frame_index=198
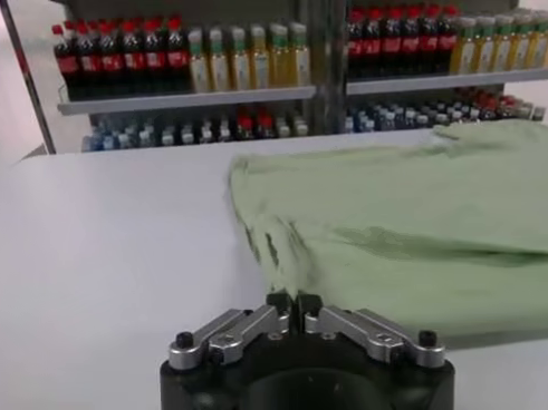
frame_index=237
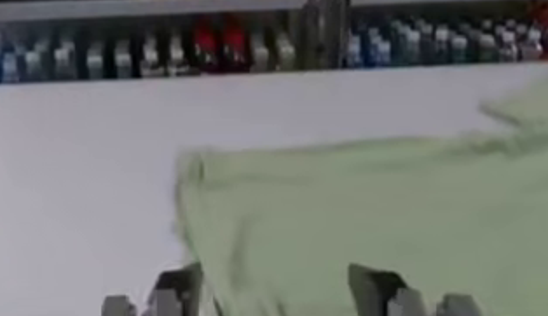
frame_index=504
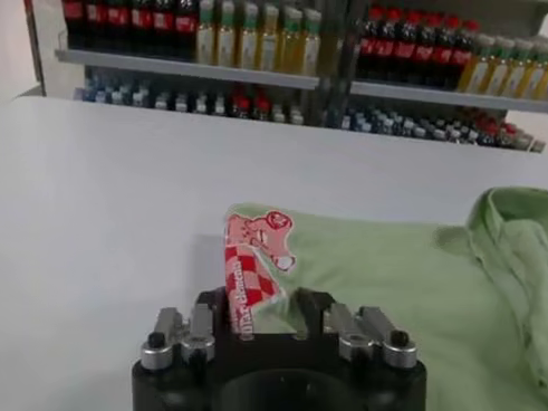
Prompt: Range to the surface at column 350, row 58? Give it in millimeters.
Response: ~1195 mm.

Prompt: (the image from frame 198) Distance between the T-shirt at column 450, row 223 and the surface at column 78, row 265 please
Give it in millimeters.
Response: ~329 mm.

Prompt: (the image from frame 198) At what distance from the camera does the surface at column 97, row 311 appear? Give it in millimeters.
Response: ~258 mm.

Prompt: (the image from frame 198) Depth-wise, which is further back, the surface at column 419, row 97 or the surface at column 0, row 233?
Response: The surface at column 419, row 97.

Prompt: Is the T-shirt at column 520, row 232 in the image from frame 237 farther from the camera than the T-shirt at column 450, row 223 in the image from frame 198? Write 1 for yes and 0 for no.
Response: 1

